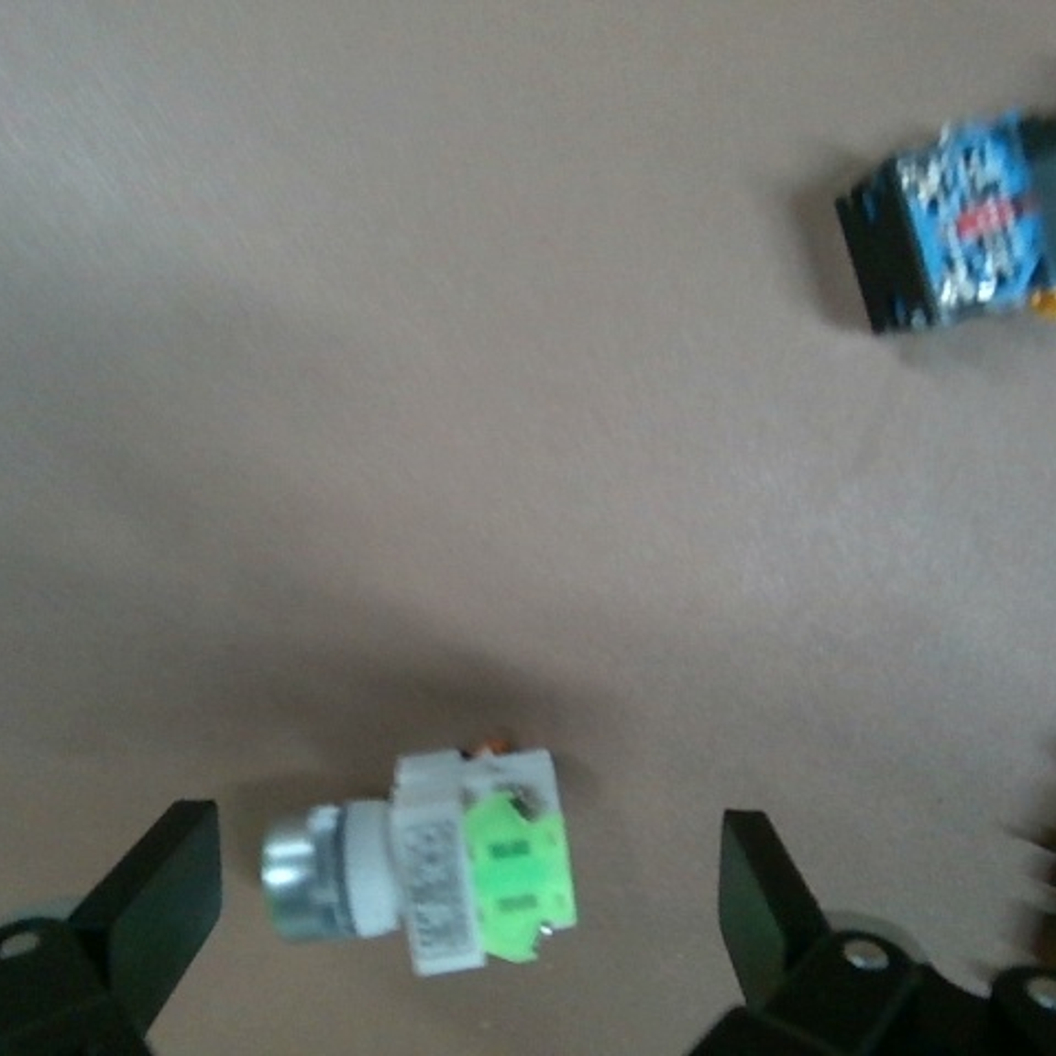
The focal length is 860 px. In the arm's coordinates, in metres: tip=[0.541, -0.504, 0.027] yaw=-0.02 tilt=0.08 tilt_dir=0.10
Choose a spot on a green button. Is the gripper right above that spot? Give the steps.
Green button: pixel (452, 881)
Spot straight below the gripper: (472, 859)
Offset right in the picture: about -0.004 m
Offset up in the picture: about -0.004 m
Picture right, in the arm's axes = (cos(yaw), sin(yaw)) = (cos(-0.02), sin(-0.02)) = (1.000, -0.020)
Picture up, in the arm's axes = (-sin(yaw), cos(yaw)) = (0.020, 1.000)
Move = offset right * picture right + offset up * picture up = -0.004 * (1.000, -0.020) + (-0.004) * (0.020, 1.000) = (-0.004, -0.004) m
New position = tip + move = (0.541, -0.504) + (-0.004, -0.004) = (0.537, -0.508) m
Length of the move = sqrt((-0.004)^2 + (-0.004)^2) = 0.006 m
Lined up (within 0.02 m)? 0.006 < 0.02, so yes
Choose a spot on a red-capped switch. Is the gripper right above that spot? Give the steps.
Red-capped switch: pixel (1013, 188)
Spot straight below the gripper: (472, 859)
Offset right in the picture: about 0.102 m
Offset up in the picture: about 0.126 m
Picture right, in the arm's axes = (cos(yaw), sin(yaw)) = (cos(-0.02), sin(-0.02)) = (1.000, -0.020)
Picture up, in the arm's axes = (-sin(yaw), cos(yaw)) = (0.020, 1.000)
Move = offset right * picture right + offset up * picture up = 0.102 * (1.000, -0.020) + 0.126 * (0.020, 1.000) = (0.105, 0.124) m
New position = tip + move = (0.541, -0.504) + (0.105, 0.124) = (0.646, -0.380) m
Length of the move = sqrt(0.105^2 + 0.124^2) = 0.162 m
Lined up (within 0.02 m)? 0.162 >= 0.02, so no
